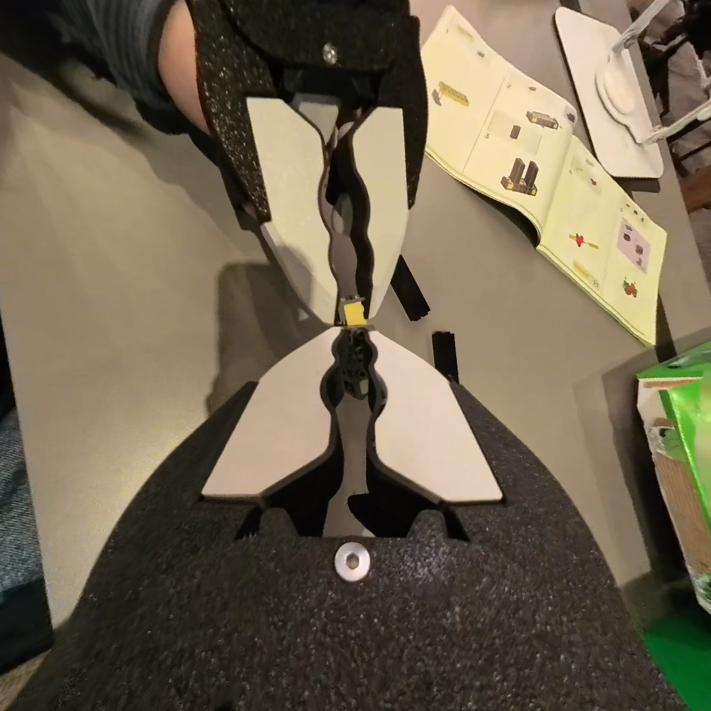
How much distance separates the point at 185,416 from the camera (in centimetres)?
16.4

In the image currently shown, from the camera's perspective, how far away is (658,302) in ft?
1.25

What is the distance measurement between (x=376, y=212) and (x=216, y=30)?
0.08 meters

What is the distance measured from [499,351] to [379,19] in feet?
0.74

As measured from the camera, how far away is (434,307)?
241mm

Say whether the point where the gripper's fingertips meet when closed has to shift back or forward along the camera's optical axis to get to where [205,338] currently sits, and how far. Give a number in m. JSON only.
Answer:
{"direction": "forward", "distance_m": 0.030}

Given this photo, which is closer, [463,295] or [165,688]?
[165,688]

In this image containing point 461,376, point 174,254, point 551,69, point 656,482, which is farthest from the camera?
point 551,69

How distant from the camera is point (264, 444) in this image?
0.07 metres

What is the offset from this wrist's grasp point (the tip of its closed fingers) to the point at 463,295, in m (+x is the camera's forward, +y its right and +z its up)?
(0.112, 0.092, 0.042)

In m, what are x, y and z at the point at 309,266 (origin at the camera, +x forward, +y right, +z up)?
(0.131, -0.020, 0.039)

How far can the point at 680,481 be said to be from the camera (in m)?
0.26

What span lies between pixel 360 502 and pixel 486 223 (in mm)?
262

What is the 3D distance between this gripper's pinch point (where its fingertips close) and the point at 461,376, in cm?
13.3

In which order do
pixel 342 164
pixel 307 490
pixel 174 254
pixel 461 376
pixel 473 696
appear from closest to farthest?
1. pixel 473 696
2. pixel 307 490
3. pixel 342 164
4. pixel 174 254
5. pixel 461 376

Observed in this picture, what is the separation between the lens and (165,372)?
163 millimetres

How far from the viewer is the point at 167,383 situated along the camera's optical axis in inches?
6.41

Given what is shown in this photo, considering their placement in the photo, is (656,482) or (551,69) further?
(551,69)

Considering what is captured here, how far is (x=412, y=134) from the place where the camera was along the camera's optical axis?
0.14 m

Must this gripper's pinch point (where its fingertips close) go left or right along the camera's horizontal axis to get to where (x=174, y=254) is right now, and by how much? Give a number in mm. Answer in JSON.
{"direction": "left", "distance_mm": 105}

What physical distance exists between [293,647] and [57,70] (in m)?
0.28

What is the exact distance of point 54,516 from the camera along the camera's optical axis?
13.8 cm

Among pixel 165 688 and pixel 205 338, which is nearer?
pixel 165 688

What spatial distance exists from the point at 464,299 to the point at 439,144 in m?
0.14

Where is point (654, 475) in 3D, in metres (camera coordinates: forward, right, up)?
(0.324, 0.325, -0.131)

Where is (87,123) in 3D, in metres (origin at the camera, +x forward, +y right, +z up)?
(0.165, -0.148, 0.128)

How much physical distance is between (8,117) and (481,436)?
0.865 ft
